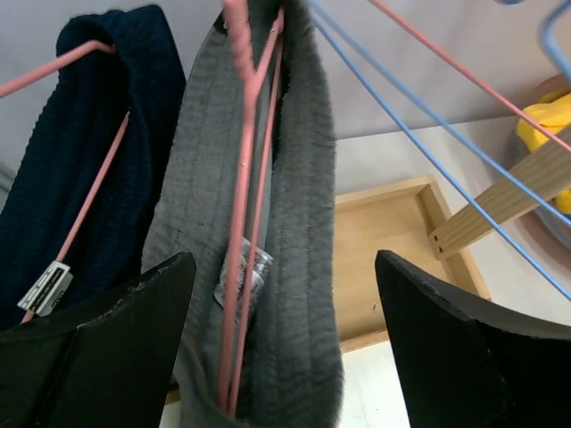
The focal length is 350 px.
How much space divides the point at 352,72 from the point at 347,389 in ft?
1.581

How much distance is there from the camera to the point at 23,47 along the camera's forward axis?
0.396 metres

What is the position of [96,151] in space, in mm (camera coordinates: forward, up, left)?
(242, 45, 135)

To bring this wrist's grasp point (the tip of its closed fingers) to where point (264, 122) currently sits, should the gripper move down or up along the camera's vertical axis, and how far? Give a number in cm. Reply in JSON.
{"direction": "up", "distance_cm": 8.7}

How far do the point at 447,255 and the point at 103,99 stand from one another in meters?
0.531

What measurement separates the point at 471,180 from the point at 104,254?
65.6 centimetres

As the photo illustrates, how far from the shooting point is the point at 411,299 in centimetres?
10.7

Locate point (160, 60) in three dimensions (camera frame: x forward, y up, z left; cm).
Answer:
(24.4, 11.0, 9.2)

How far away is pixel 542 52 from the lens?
0.577 m

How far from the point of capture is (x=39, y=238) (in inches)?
8.67

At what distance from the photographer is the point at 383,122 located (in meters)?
0.682

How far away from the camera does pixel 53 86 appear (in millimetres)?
453

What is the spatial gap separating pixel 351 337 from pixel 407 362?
452 mm

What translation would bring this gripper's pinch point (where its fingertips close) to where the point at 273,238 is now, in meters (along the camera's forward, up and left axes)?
(0.096, 0.002, 0.009)

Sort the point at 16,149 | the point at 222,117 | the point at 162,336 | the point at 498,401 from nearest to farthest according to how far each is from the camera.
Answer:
the point at 498,401 → the point at 162,336 → the point at 222,117 → the point at 16,149

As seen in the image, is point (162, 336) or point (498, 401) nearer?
point (498, 401)

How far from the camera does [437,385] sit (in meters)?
0.089

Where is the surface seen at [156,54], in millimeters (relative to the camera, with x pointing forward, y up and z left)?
(241, 112, 93)

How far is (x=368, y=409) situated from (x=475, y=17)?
0.582m

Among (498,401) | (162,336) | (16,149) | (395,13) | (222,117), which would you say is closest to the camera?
(498,401)

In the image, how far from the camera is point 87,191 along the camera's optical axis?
23.7 cm

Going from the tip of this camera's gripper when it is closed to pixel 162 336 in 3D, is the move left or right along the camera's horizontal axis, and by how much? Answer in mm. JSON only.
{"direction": "left", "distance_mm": 39}

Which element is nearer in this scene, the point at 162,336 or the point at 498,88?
the point at 162,336

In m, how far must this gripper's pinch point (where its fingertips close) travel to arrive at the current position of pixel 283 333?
0.081

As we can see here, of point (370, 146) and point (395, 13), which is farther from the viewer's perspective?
point (370, 146)

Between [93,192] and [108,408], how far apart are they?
18.6 centimetres

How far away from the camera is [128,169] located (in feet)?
0.778
